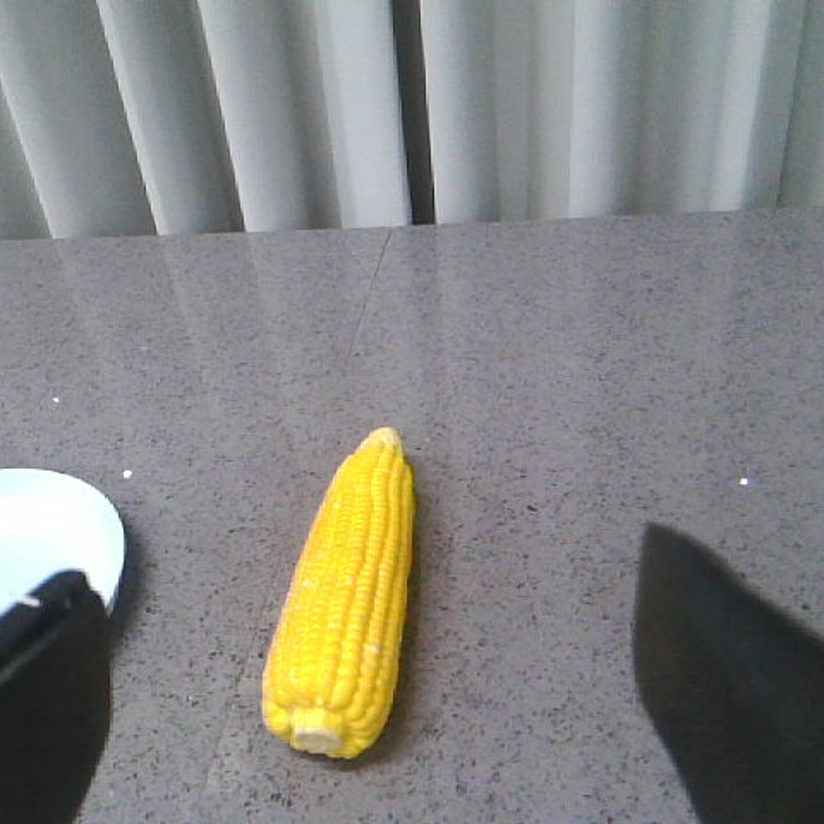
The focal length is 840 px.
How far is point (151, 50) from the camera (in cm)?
70.6
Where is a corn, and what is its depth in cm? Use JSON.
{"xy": [328, 677], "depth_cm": 31.0}
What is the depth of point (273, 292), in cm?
66.6
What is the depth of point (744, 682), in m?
0.09
